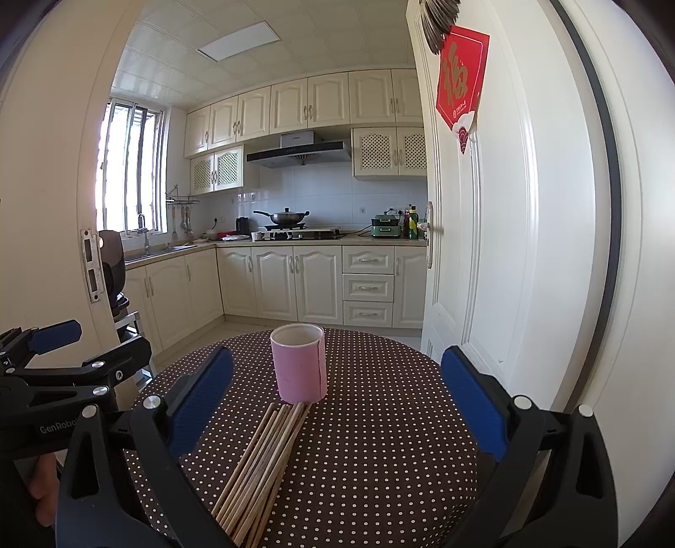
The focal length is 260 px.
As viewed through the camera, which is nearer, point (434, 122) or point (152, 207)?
point (434, 122)

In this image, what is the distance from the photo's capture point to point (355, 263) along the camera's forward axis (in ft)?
6.57

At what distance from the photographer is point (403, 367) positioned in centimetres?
46.3

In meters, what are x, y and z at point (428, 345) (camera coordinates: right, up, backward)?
(0.359, -0.278, -0.958)

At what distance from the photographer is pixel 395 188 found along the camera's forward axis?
2.29 metres

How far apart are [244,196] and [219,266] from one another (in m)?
0.86

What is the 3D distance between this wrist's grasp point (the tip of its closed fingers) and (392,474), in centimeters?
22.9

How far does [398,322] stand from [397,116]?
1692 millimetres

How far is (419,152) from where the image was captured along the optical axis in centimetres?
194.2

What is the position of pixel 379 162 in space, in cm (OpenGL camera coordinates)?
(35.8, 94.7, -203.7)

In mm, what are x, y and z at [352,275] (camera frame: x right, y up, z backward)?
(118, 1, -2028)

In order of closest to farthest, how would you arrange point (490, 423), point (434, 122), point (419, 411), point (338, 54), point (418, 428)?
1. point (490, 423)
2. point (418, 428)
3. point (419, 411)
4. point (434, 122)
5. point (338, 54)

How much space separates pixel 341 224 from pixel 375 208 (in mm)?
354

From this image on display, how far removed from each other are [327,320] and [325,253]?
1.860ft

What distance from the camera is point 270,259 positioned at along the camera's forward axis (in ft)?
7.03

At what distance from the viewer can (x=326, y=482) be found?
0.23 m

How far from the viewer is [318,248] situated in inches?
80.16

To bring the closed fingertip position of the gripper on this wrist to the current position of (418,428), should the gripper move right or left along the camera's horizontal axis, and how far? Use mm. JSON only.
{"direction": "right", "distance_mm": 112}

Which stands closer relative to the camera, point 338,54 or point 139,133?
point 338,54

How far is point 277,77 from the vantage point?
6.088 ft

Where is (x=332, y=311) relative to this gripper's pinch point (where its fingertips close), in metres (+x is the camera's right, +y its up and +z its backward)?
(-0.036, -0.261, -2.012)

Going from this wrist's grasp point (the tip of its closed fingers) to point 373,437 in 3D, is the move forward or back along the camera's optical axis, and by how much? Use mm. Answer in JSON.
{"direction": "forward", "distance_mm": 170}

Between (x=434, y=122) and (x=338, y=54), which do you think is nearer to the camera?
(x=434, y=122)

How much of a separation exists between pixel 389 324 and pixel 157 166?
2.70 m

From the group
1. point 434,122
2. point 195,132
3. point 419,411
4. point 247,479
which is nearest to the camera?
point 247,479

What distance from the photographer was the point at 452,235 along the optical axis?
727 mm

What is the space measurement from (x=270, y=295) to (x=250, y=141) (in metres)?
1.48
